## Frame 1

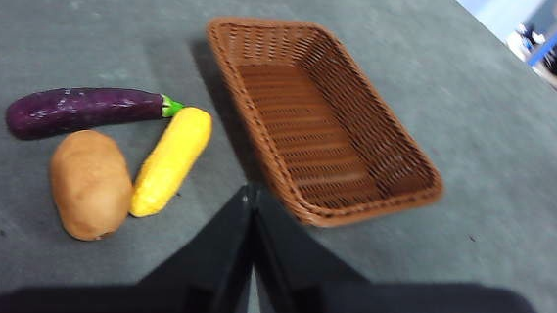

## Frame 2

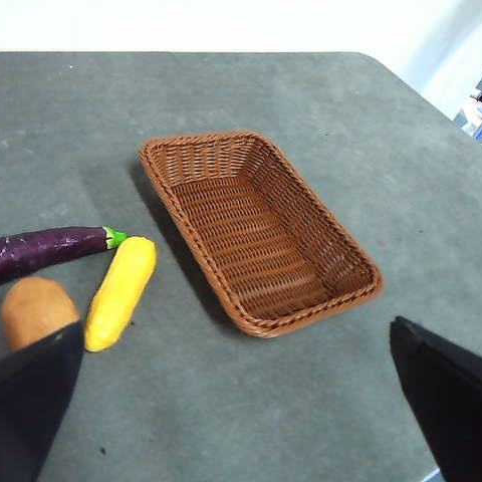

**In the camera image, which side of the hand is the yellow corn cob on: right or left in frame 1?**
left

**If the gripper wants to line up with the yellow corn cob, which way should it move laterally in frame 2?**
left

